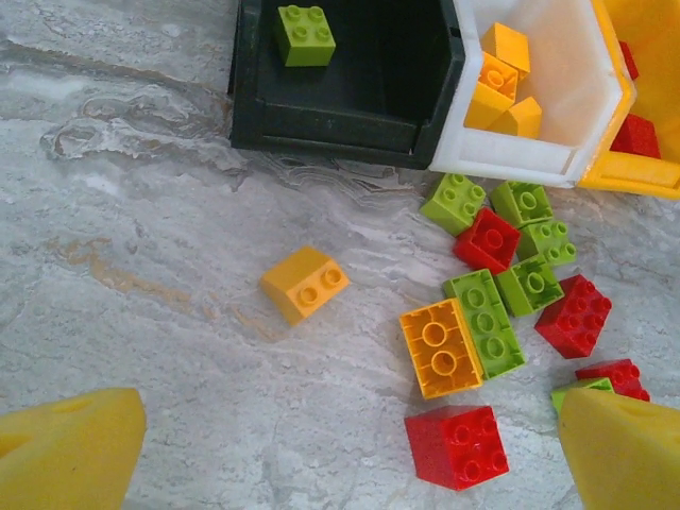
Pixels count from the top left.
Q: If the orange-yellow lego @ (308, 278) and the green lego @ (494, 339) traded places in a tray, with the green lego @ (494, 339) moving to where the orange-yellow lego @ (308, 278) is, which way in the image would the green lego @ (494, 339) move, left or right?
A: left
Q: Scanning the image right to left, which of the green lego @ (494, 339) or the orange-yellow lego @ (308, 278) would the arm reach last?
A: the orange-yellow lego
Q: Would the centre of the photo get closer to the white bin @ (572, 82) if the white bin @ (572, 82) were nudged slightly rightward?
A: no
